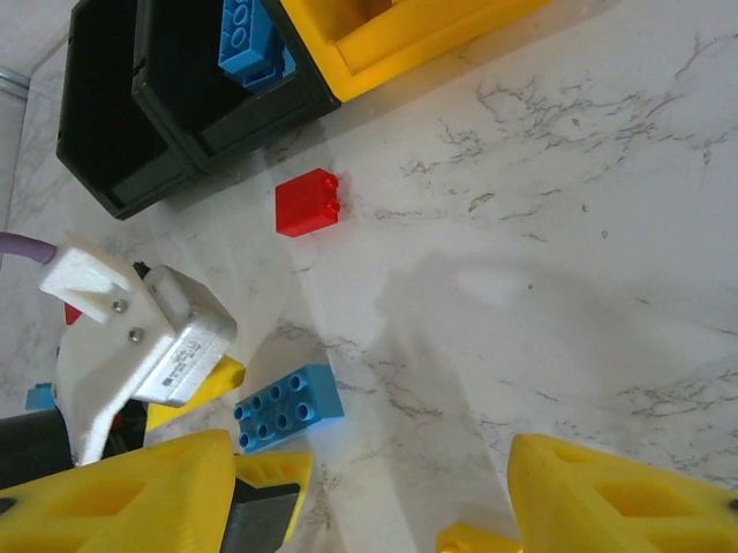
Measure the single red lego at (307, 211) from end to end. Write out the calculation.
Physical size ≈ 3.6 cm
Edges: (306, 173), (309, 233)
Apparent size = √((309 − 306)² + (233 − 173)²) = 60 px
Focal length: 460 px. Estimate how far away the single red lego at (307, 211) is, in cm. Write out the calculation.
Distance = focal length × physical size / apparent size = 460 × 3.6 / 60 = 27.6 cm
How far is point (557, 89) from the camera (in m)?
0.212
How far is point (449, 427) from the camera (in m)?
0.214
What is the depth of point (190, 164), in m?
0.314
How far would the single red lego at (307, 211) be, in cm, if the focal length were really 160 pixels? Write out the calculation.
Distance = focal length × physical size / apparent size = 160 × 3.6 / 60 = 9.6 cm
